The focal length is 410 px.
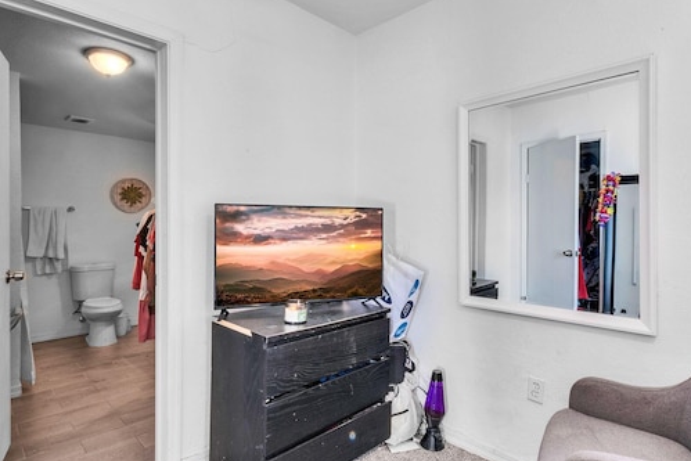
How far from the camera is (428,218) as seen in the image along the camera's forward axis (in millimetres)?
2398

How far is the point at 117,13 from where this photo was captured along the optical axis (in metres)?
1.75

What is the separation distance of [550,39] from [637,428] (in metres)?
1.68

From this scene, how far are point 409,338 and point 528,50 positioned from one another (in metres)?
1.71

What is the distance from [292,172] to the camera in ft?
8.02

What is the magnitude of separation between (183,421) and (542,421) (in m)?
1.72

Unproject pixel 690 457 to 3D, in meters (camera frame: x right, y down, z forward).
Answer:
(1.12, 0.73, 1.31)

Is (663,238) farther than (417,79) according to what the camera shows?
No

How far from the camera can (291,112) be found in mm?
2425

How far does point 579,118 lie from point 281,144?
1546 millimetres

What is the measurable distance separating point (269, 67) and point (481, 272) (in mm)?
1645

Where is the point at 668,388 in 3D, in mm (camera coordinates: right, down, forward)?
(1186, 578, 1481)

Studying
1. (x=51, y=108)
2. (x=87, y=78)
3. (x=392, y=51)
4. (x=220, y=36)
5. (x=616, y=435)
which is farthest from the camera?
(x=51, y=108)

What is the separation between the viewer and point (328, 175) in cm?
265

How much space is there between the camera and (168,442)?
198 centimetres

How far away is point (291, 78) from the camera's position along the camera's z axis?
2.43 meters

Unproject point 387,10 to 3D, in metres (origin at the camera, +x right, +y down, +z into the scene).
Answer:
(0.26, -1.36, 2.47)

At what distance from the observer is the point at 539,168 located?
6.44ft

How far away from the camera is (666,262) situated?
62.3 inches

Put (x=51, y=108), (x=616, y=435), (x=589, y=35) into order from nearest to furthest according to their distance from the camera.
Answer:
(x=616, y=435)
(x=589, y=35)
(x=51, y=108)

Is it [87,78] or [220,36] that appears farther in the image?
[87,78]

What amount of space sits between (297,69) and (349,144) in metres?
0.60

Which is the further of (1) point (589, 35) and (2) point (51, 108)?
(2) point (51, 108)
